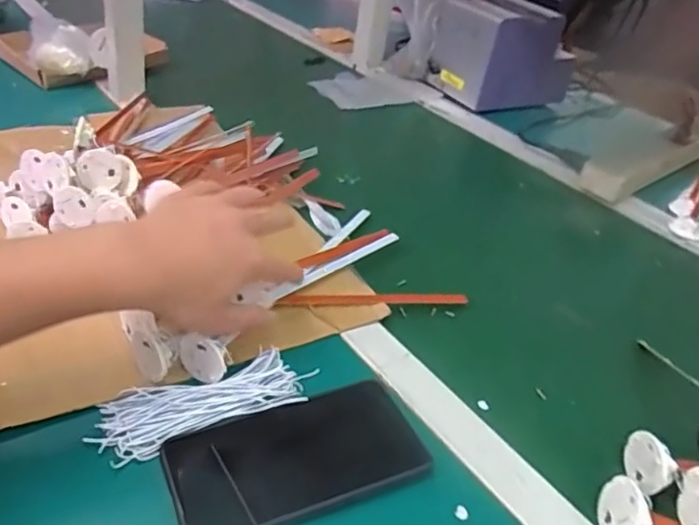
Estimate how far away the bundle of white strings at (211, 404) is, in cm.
42.9
